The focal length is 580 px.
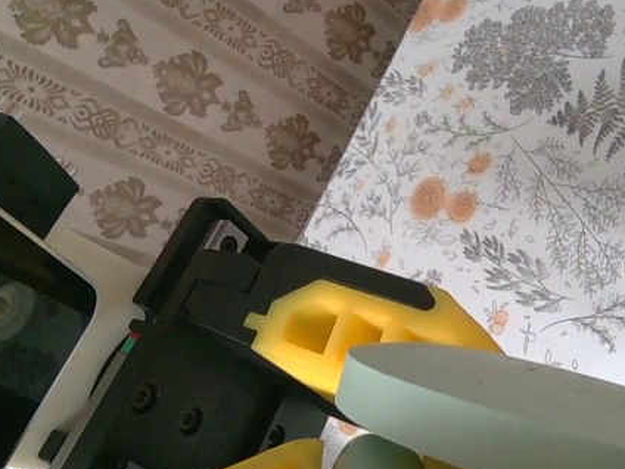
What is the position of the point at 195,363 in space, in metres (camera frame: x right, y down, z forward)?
(-0.028, 0.031, 0.140)

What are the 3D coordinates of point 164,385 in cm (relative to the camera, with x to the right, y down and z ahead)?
(-3.4, 3.4, 13.3)

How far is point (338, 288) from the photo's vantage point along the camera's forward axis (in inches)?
4.85

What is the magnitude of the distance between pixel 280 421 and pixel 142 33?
19.29 inches

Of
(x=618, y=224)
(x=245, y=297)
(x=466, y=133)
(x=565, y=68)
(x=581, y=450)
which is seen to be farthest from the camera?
(x=466, y=133)

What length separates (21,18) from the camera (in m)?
0.51

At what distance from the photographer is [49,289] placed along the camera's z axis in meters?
0.10

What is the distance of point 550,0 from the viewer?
0.47 m

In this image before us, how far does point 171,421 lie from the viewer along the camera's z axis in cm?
13.5

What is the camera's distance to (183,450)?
0.14 m

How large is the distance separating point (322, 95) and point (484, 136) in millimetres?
248

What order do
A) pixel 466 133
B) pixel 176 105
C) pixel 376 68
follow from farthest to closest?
1. pixel 376 68
2. pixel 176 105
3. pixel 466 133

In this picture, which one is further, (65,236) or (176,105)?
(176,105)

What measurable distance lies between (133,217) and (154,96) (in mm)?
126

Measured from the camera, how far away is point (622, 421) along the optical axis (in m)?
0.07

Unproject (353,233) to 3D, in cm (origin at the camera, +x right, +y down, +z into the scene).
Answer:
(4.1, -0.1, 56.8)

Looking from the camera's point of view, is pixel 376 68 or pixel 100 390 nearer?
pixel 100 390

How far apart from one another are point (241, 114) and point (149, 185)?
12.3 centimetres

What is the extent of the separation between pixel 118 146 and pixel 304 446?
21.48 inches

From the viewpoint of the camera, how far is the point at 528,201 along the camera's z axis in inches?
16.77

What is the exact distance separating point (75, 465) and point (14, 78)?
489mm

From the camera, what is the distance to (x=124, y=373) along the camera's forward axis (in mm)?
130

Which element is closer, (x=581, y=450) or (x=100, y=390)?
(x=581, y=450)
